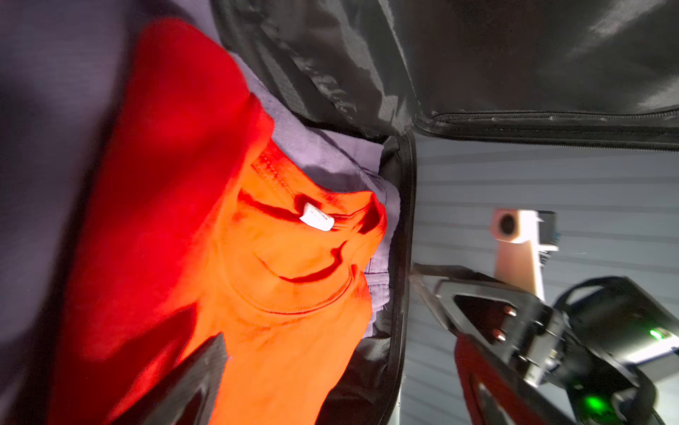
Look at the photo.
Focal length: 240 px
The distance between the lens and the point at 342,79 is 18.8 cm.
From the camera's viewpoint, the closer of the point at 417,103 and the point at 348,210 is the point at 348,210.
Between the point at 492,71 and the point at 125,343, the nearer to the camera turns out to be the point at 125,343.
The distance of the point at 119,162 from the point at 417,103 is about 27.6 cm.
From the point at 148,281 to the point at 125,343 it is 2.0 cm.
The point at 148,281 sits 8.3 cm from the camera.
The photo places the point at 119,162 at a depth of 8.3 cm.
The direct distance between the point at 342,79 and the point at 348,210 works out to 10.0 cm.
